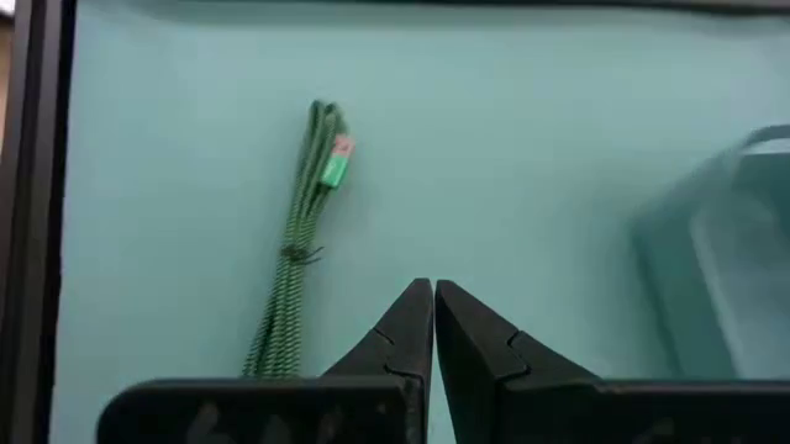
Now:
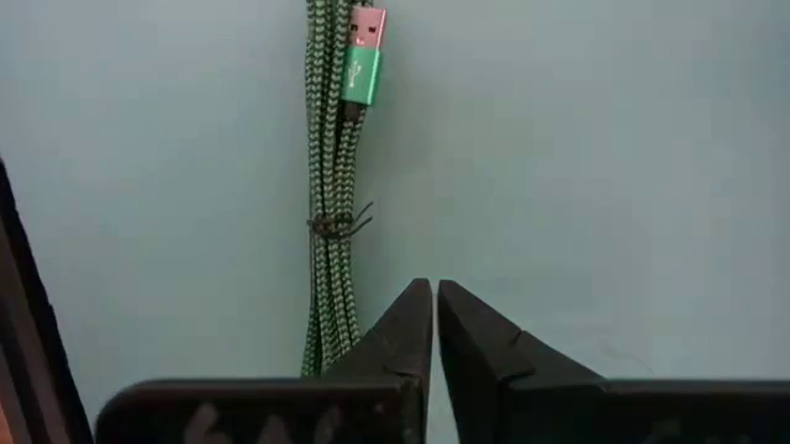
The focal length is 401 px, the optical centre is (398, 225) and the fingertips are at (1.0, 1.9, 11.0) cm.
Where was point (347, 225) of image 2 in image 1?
[307, 255]
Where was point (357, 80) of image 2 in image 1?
[330, 173]
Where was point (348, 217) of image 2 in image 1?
[309, 251]
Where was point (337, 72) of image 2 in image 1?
[319, 166]
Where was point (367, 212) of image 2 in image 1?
[321, 252]
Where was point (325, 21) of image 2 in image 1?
[319, 139]
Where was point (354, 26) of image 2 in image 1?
[334, 145]
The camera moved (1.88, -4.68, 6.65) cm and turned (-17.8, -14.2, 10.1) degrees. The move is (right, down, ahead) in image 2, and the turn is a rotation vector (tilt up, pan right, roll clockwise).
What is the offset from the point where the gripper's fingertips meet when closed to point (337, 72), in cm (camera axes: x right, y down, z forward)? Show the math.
Match in image 1: (319, 166)
Lens distortion: small
Without the rotation = (319, 166) rotated by (17.8, 14.2, -10.1) degrees = (396, 39)
Shift in x = 396 - 337 = 59 px
Pixels from centre = 396 - 398 = -2 px
Depth = (focal length × move right - pixels from centre × move ahead) / shift = (401 × 1.88 - (-2) × 6.65) / 59 = (753.88 - (-13.3)) / 59 = 767.18 / 59 = 13.0 cm
Right of the camera = (x - centre x) × depth / focal length = (337 - 398) × 13.0 / 401 = -2.0 cm
Down from the camera = (y - centre y) × depth / focal length = (72 - 225) × 13.0 / 401 = -5.0 cm
Offset = (right, down, depth) - fingertips = (-2.0, -5.0, 13.0) - (1.0, 1.9, 11.0) = (-3.0, -6.9, 2.0) cm
Would the fingertips close on that exact spot? no
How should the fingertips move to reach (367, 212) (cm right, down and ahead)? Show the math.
Match in image 1: (321, 252)
Lens distortion: small
Without the rotation = (321, 252) rotated by (17.8, 14.2, -10.1) degrees = (416, 131)
Shift in y = 131 - 212 = -81 px
Pixels from centre = 131 - 225 = -94 px
Depth = (focal length × move down - pixels from centre × move ahead) / shift = (401 × (-4.68) - (-94) × 6.65) / (-81) = (-1876.68 - (-625.1)) / (-81) = -1251.58 / (-81) = 15.5 cm
Right of the camera = (x - centre x) × depth / focal length = (367 - 398) × 15.5 / 401 = -1.2 cm
Down from the camera = (y - centre y) × depth / focal length = (212 - 225) × 15.5 / 401 = -0.5 cm
Offset = (right, down, depth) - fingertips = (-1.2, -0.5, 15.5) - (1.0, 1.9, 11.0) = (-2.2, -2.4, 4.5) cm
Would the fingertips close on that exact spot? no
